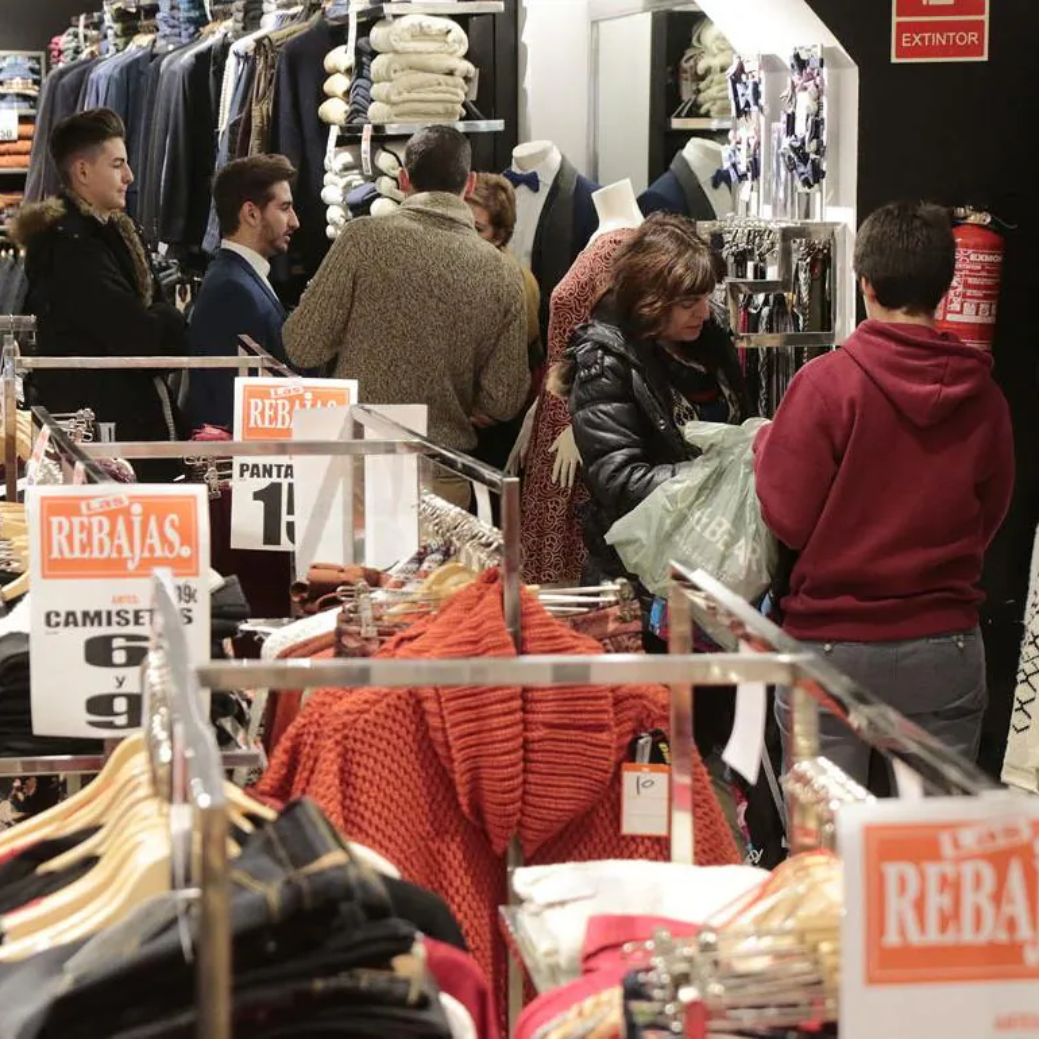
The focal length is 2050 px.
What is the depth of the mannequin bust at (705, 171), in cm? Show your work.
Endpoints: (691, 138), (732, 213)
True size ≈ 25.5 cm
Size in the image = sqrt((732 - 691)^2 + (213 - 138)^2) = 85 px
Distance = focal length * true size / size in the image = 2050 * 25.5 / 85 = 615.0 cm
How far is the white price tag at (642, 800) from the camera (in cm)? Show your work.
Endpoints: (645, 763), (645, 837)
True size ≈ 8.4 cm
Size in the image = 837 - 763 = 74 px
Distance = focal length * true size / size in the image = 2050 * 8.4 / 74 = 232.7 cm
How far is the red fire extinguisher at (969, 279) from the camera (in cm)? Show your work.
Endpoints: (982, 211), (964, 342)
True size ≈ 30.5 cm
Size in the image = sqrt((982 - 964)^2 + (342 - 211)^2) = 132 px
Distance = focal length * true size / size in the image = 2050 * 30.5 / 132 = 473.7 cm
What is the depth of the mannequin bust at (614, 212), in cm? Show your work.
Endpoints: (591, 237), (644, 218)
True size ≈ 14.9 cm
Size in the image = sqrt((644 - 591)^2 + (237 - 218)^2) = 56 px
Distance = focal length * true size / size in the image = 2050 * 14.9 / 56 = 545.4 cm
